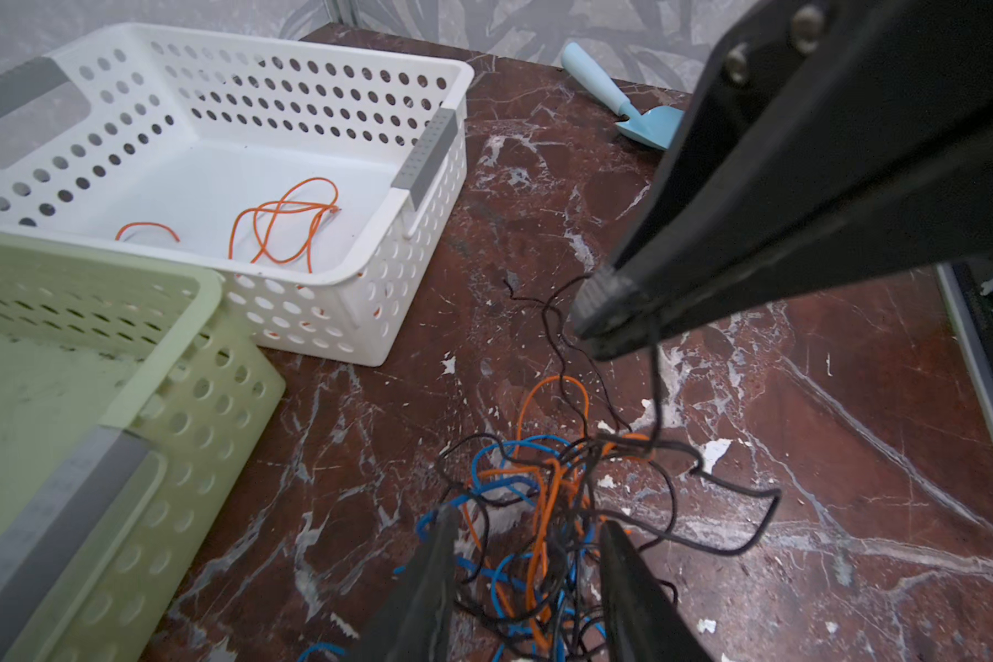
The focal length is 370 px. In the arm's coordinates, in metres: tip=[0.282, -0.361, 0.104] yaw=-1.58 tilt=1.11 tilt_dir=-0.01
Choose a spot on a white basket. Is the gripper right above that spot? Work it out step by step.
White basket: at (356, 276)
Where the gripper would land: (526, 576)
Offset right in the picture ≈ -0.079 m
Offset up in the picture ≈ 0.104 m
Picture right, in the arm's axes = (cos(yaw), sin(yaw)) = (cos(-1.58), sin(-1.58)) = (-0.009, -1.000)
Picture up, in the arm's axes = (-sin(yaw), cos(yaw)) = (1.000, -0.009)
Move = offset right × picture right + offset up × picture up = -0.079 × (-0.009, -1.000) + 0.104 × (1.000, -0.009) = (0.105, 0.078) m
Target = tip + move = (0.282, -0.361) + (0.105, 0.078) = (0.387, -0.283) m
Length of the move = √(0.105² + 0.078²) = 0.131 m
Lined up (within 0.02 m)? 0.131 ≥ 0.02, so no
